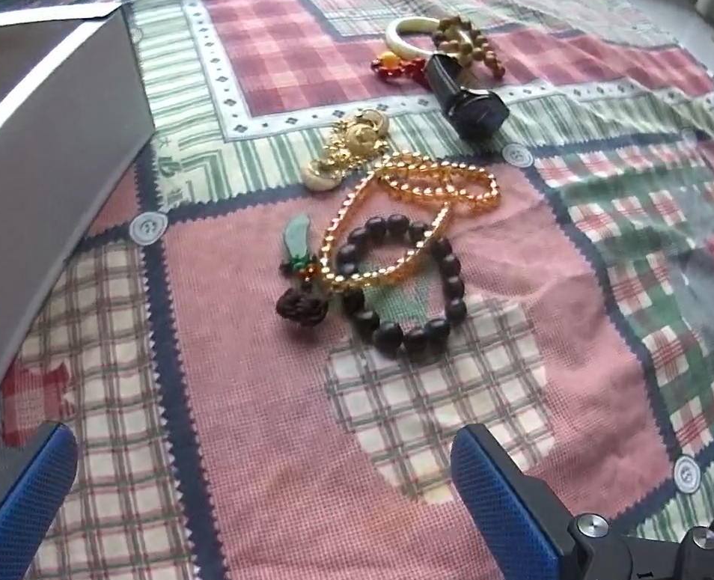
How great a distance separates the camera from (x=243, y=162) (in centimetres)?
27.5

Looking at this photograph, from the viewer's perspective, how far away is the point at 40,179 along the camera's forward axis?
18.3cm

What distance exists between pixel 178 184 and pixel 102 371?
0.123 metres

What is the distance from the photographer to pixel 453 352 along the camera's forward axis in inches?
8.89

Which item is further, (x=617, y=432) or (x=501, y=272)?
(x=501, y=272)

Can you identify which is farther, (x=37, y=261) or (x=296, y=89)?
(x=296, y=89)

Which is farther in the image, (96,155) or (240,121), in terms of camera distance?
(240,121)

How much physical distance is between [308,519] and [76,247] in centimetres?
19.4

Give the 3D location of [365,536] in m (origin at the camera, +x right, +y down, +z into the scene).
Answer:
(0.008, 0.102, 0.174)

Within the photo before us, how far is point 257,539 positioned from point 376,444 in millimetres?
66

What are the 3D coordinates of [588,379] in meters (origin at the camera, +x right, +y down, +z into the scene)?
(0.125, 0.046, 0.222)

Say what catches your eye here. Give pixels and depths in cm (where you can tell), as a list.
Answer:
- dark bead bracelet (453, 292)
- patchwork cloth (265, 474): 18.5 cm
- black watch (471, 103): 28.0 cm
- green pendant (297, 243): 24.0 cm
- amber bead necklace (444, 186)
- white bangle (404, 28)

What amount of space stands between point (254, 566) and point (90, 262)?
179mm

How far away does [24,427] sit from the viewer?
0.574ft

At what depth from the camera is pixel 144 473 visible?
6.91 inches

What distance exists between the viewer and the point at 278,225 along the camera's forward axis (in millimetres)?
252

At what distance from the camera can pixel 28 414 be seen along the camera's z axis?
17.8 centimetres

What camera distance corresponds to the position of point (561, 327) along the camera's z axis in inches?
9.33
